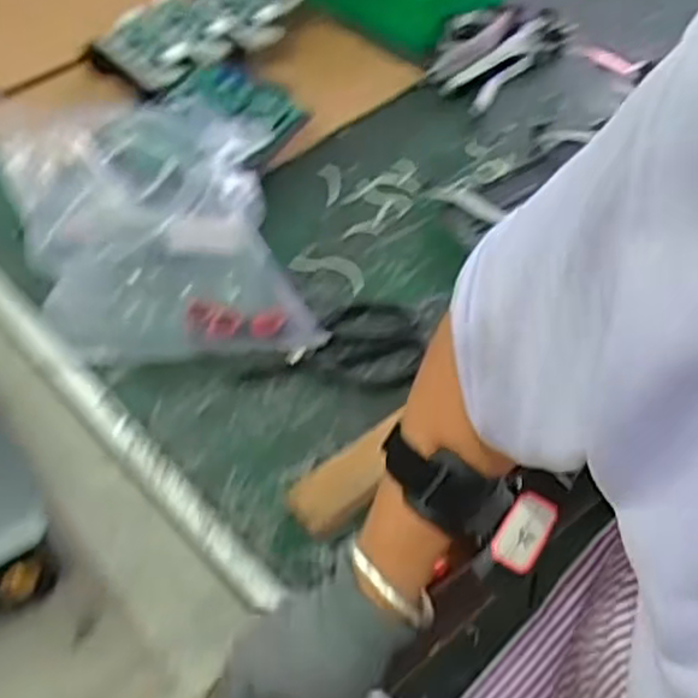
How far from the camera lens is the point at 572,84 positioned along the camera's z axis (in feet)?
3.075

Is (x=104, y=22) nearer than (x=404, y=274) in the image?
No

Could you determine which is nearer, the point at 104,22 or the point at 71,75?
the point at 71,75

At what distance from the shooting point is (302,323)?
2.177ft

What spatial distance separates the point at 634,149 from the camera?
22.9 centimetres

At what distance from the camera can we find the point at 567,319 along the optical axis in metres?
0.276

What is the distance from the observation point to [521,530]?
41.0 centimetres

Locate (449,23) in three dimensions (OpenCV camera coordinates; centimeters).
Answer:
(12.4, -39.0, 98.6)

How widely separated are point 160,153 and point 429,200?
0.803ft

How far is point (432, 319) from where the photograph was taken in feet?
2.258

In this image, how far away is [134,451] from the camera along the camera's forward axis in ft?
2.060

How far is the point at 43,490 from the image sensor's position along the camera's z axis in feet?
2.029

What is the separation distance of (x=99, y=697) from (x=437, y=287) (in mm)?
406

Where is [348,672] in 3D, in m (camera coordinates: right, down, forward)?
(0.001, 0.158, 0.399)

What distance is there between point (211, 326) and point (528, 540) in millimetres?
359

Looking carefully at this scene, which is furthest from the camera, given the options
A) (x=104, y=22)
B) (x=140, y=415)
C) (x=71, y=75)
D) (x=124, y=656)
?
(x=104, y=22)

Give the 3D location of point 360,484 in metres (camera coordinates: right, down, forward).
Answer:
(0.010, 0.092, 0.556)

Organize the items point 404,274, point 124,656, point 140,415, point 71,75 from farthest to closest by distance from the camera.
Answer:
point 71,75
point 404,274
point 140,415
point 124,656

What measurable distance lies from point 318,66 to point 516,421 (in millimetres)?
682

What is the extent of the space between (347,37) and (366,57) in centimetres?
3.5

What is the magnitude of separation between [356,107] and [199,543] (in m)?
0.540

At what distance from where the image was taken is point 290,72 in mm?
905
